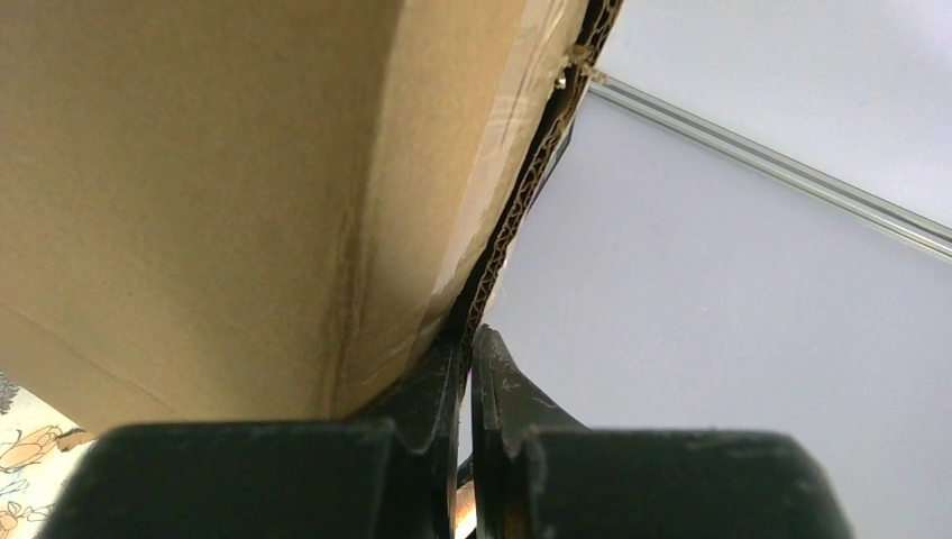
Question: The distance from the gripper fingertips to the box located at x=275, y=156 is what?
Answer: Approx. 90 mm

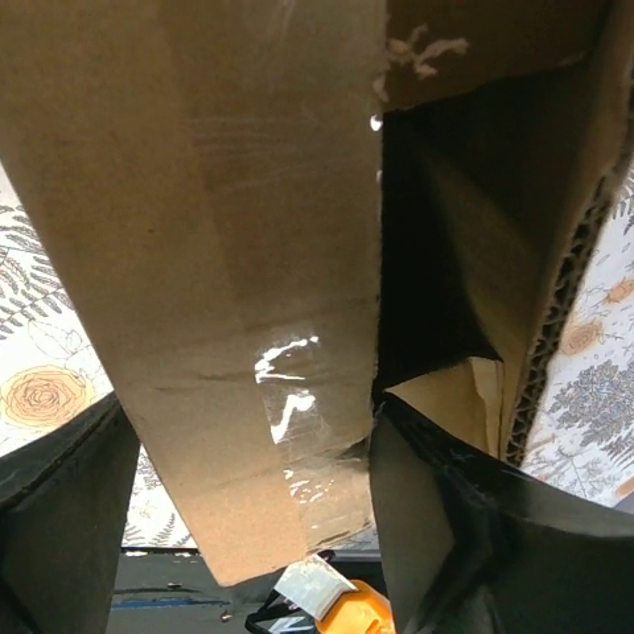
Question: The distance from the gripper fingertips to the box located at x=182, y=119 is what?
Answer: Approx. 93 mm

